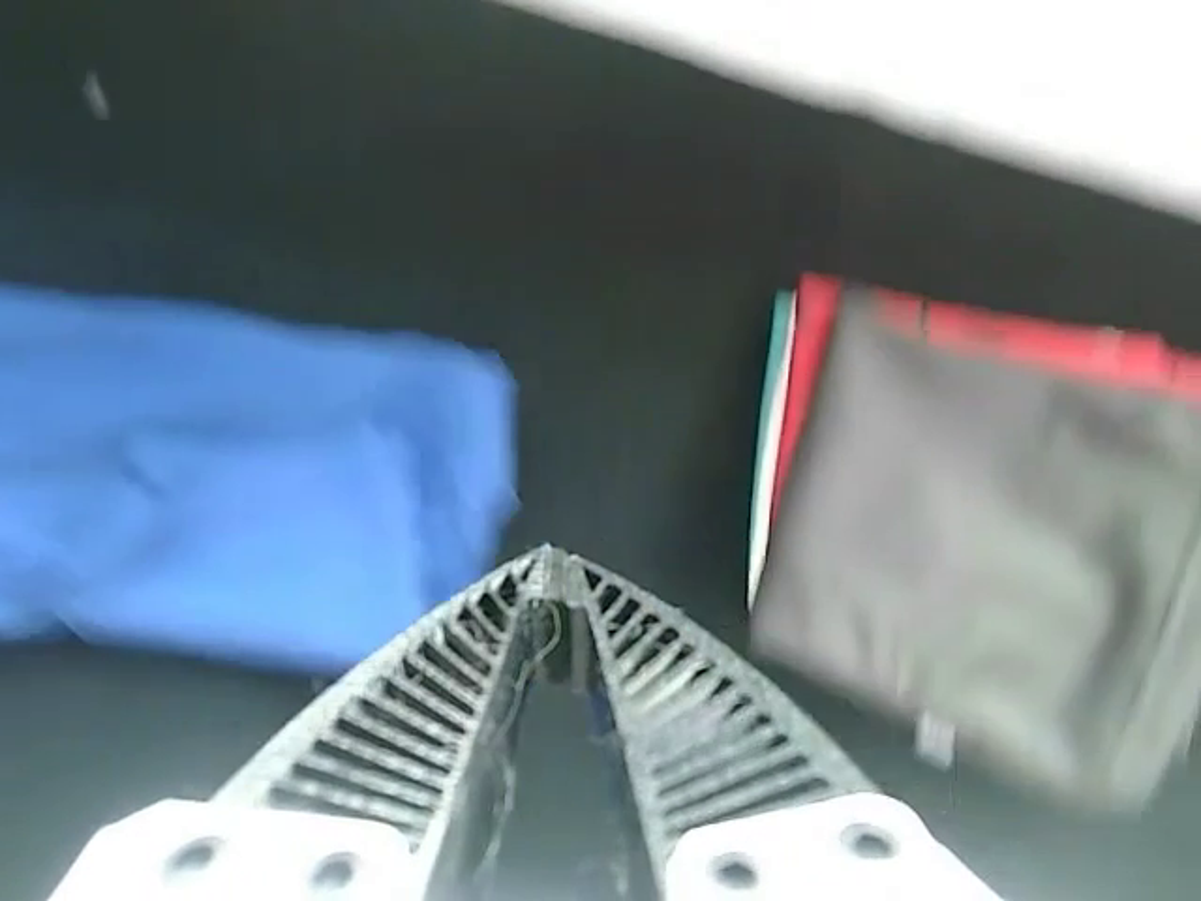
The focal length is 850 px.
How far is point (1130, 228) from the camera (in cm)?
45.6
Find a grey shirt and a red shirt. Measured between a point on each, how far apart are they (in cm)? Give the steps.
Grey shirt: at (995, 507), depth ≈ 34.2 cm
Red shirt: at (1014, 335), depth ≈ 36.5 cm
Offset across the image ≈ 7.4 cm
Depth offset = 36.5 − 34.2 = 2.3 cm
Total distance = √(offset across the image² + depth offset²) = √(7.4² + 2.3²) = 7.7 cm
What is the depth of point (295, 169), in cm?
40.6
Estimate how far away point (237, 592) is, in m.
0.34
